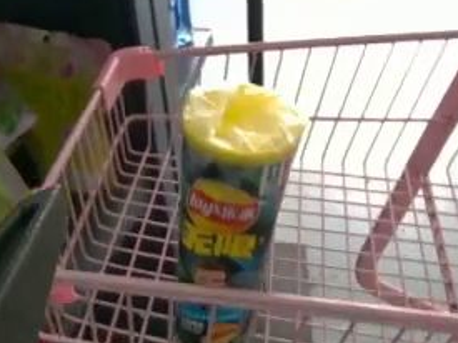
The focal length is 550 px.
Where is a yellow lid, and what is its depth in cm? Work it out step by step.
Position in the image: (243, 125)
Edges: (184, 124), (305, 124)
Span in the image = 305 − 184 = 121 px
Real span ≈ 6.3 cm
Depth = focal length × real span ÷ span in the image = 550 × 6.3 ÷ 121 = 28.6 cm
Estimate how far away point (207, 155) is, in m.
0.280
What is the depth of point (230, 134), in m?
0.278
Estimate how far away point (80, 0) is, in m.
0.575
